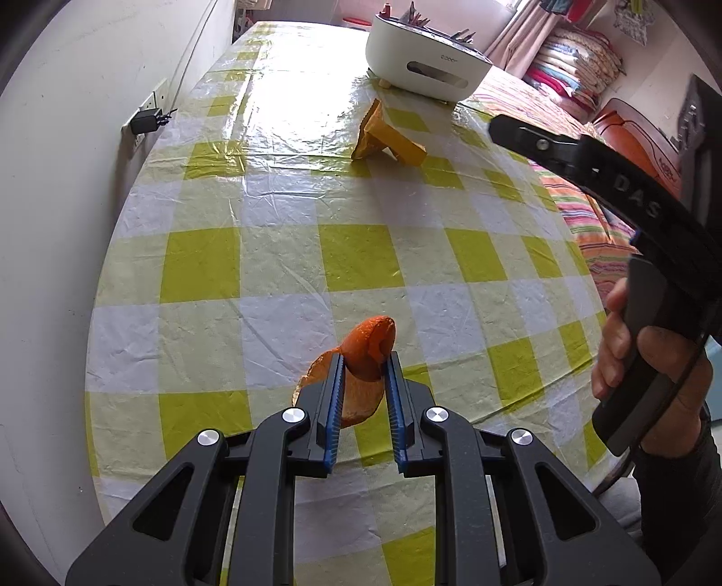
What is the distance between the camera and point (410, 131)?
306mm
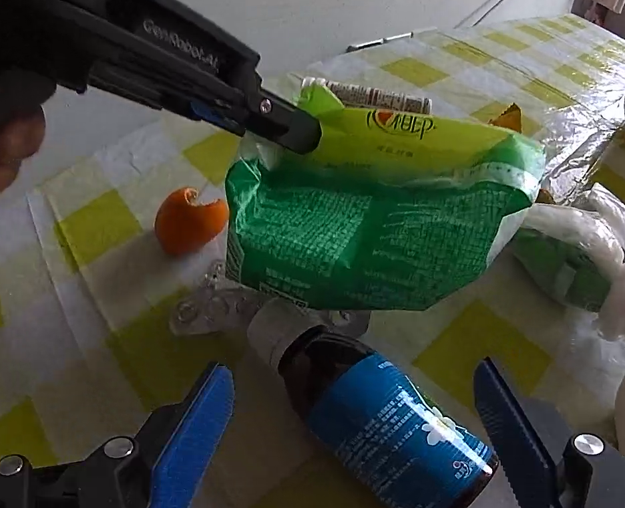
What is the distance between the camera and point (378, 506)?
145mm
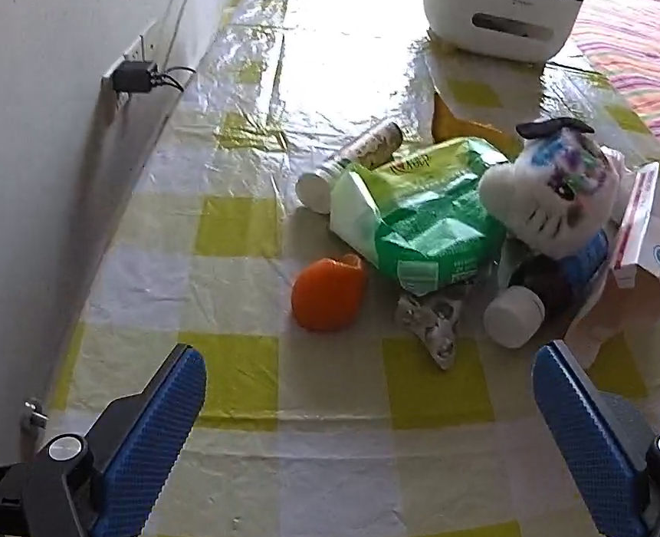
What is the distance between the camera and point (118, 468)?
73mm
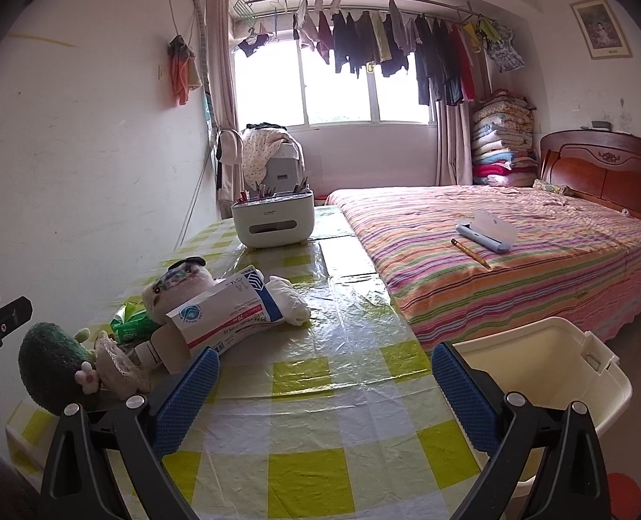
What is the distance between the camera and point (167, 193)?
1055mm
